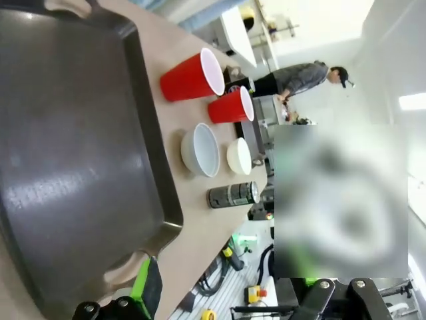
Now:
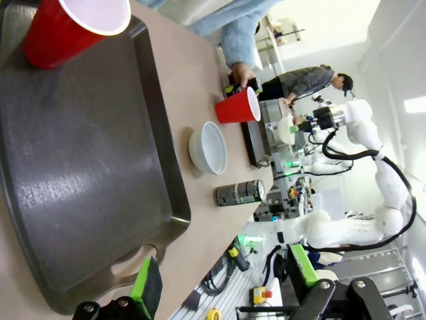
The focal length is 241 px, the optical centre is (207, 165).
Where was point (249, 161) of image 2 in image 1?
hidden
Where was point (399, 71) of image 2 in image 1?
[394, 67]
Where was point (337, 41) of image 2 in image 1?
[331, 38]
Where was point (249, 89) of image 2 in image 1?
[242, 88]
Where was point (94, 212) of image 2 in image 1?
[85, 221]
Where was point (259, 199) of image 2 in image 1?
[252, 201]
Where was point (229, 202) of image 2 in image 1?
[222, 204]
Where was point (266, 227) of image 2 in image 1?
[260, 225]
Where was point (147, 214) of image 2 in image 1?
[139, 220]
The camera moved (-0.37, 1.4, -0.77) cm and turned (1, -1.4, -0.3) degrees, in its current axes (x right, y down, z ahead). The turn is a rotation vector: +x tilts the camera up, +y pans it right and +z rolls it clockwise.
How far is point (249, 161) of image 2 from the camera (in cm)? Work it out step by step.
Same point in image 1: hidden, so can't triangulate
Estimated depth: about 81.4 cm
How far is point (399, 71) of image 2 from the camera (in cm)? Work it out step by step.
Same point in image 1: (394, 67)
Lens distortion: too large to triangulate
Estimated depth: about 258.6 cm
